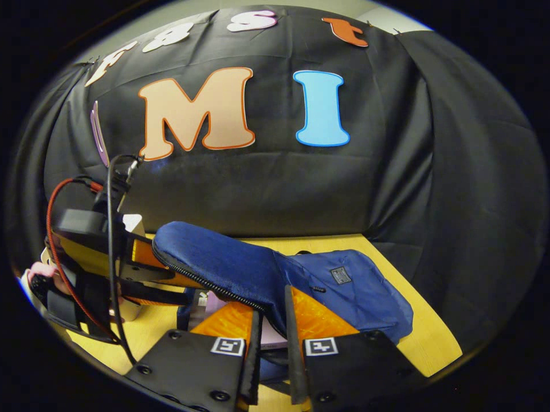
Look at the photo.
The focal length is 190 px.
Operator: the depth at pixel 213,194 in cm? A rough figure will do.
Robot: 57 centimetres
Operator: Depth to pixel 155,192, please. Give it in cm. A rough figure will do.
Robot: 55 centimetres
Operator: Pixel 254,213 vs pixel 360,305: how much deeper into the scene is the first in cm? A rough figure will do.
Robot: 36 centimetres
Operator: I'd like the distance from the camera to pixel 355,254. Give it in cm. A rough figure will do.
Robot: 40 centimetres
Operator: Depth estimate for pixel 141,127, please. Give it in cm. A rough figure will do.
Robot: 44 centimetres
